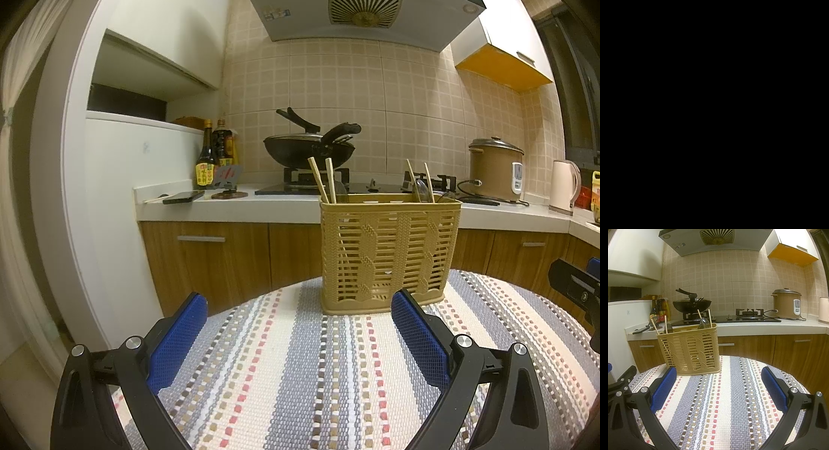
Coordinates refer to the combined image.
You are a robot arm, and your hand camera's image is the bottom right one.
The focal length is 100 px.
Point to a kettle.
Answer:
[825,310]

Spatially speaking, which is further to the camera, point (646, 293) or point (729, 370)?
point (646, 293)

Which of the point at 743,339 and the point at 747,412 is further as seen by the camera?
the point at 743,339

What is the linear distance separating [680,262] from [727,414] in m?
1.335

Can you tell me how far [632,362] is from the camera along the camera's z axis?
1.994 ft

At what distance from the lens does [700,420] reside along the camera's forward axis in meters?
0.164

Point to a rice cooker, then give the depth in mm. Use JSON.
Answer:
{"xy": [786, 304], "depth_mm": 647}

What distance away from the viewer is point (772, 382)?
77 millimetres

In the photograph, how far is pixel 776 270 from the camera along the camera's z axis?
33.00 inches

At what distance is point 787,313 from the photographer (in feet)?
2.196

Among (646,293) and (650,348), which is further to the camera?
(646,293)

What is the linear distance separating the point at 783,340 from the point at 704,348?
447mm

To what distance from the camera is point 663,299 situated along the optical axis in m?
0.905

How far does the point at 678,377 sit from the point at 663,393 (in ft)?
0.859

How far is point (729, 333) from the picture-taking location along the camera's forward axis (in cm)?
49.1

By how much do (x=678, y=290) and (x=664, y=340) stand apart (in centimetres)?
55.3

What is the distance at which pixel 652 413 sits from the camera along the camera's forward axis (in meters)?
0.042

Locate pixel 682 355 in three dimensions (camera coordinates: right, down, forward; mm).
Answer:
(-109, 47, 297)

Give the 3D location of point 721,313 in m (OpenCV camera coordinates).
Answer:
(0.034, -0.268, 1.049)
